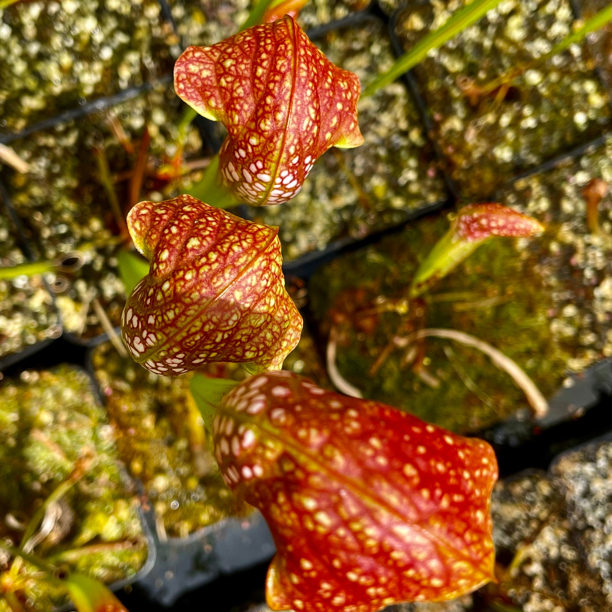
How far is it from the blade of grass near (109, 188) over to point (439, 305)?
approx. 9.8 centimetres

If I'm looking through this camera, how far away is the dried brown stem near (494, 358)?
approx. 18.4 centimetres

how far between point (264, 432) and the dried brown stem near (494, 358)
approx. 9.7 centimetres

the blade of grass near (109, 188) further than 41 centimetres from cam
no

